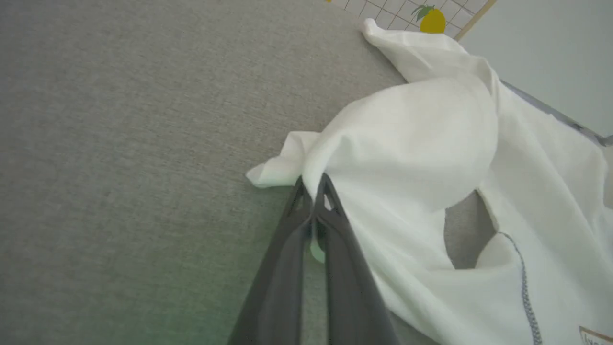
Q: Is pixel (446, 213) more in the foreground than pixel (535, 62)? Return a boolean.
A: true
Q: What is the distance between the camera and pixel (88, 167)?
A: It's about 102 millimeters away.
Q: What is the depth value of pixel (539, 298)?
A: Looks like 146 millimeters.
